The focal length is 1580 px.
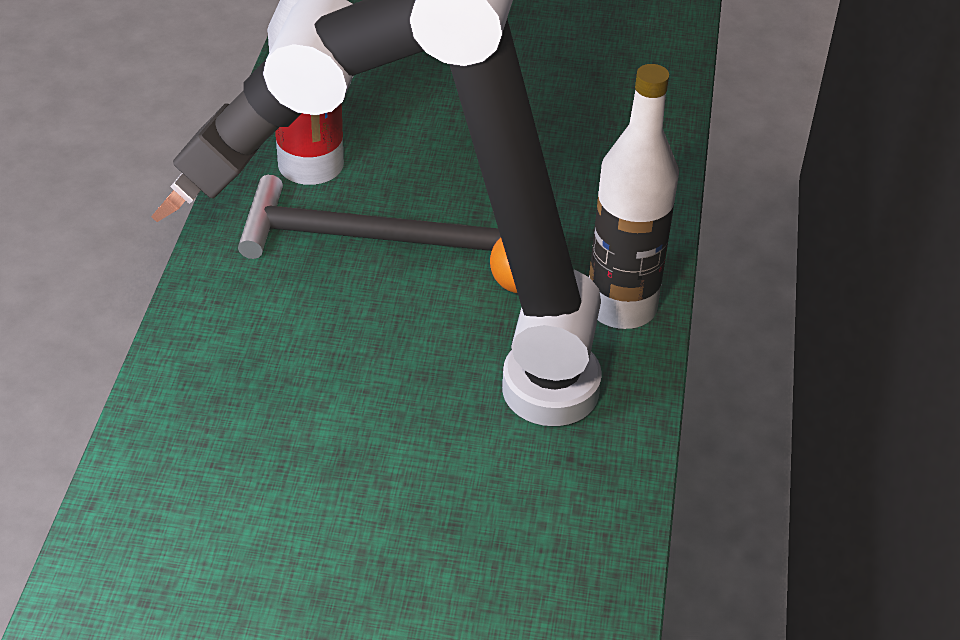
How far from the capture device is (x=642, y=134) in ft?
4.906

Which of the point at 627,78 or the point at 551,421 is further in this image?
the point at 627,78

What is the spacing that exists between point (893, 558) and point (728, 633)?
76.0 cm

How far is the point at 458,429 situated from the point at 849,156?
997 millimetres

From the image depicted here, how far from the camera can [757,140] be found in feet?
10.056

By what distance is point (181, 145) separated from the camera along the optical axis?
9.840 ft

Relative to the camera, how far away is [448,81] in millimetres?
1941

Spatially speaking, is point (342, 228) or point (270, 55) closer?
point (270, 55)

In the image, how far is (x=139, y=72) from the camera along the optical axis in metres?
3.155

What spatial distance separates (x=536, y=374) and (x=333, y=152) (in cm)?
42.3

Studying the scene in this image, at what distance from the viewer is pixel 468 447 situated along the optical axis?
1.531 metres

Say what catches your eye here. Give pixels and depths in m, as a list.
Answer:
- hammer (350, 225): 1.719 m

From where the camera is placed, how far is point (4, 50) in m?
3.192

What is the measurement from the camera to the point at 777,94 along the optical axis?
3171mm

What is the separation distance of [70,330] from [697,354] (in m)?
1.056

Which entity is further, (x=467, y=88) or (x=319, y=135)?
(x=319, y=135)

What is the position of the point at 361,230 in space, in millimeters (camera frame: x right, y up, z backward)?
(-129, 98, -1719)

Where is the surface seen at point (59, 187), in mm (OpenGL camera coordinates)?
(-775, 244, -2904)
